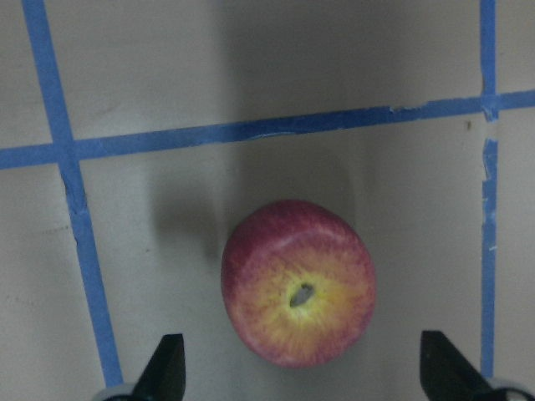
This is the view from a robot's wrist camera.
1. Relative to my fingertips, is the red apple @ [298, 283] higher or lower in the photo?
Higher.
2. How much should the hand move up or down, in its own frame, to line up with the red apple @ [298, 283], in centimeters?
Up by 2.1 cm.
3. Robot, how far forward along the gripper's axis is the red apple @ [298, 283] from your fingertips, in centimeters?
Approximately 1.1 cm.
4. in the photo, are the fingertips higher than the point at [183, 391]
Yes.
